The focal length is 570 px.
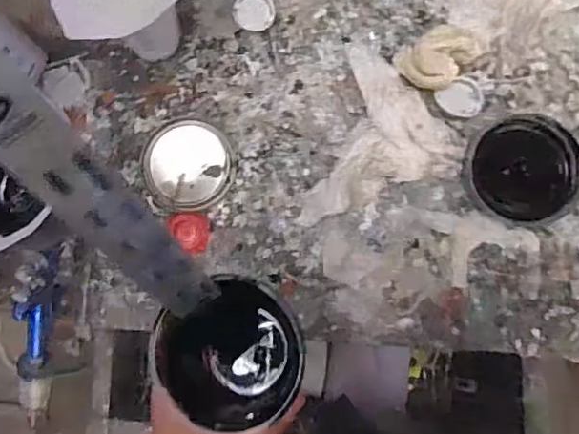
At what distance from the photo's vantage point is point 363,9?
614 mm

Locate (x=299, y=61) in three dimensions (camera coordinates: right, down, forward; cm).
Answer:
(0.8, -16.6, 60.6)

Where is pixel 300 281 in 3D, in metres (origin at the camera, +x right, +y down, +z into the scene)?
(0.007, 0.062, 0.598)

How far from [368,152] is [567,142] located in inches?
7.00

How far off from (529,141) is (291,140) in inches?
8.72

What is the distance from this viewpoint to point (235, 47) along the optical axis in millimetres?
608

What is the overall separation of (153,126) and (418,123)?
26.8 centimetres

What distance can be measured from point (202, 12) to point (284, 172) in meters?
0.198

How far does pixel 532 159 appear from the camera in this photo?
1.939 ft

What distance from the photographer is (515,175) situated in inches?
23.47

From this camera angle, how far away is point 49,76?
0.604m

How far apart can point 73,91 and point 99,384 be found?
0.340 m

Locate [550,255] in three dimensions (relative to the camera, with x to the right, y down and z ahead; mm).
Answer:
(244, 32, 614)

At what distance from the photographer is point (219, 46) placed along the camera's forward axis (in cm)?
60.7

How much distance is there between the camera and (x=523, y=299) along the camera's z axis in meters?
0.616

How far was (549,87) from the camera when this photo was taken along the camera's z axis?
621mm

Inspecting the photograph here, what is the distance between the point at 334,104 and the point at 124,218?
384mm

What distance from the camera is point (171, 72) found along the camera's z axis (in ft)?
1.994
